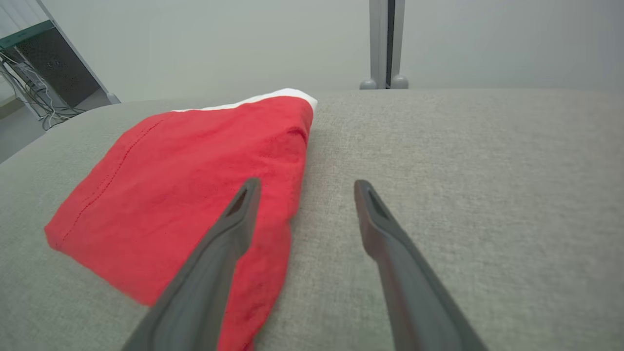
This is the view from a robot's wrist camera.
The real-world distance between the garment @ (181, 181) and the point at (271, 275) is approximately 0.08 m.
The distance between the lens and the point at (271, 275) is 0.12 m.
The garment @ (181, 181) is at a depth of 0.15 m.
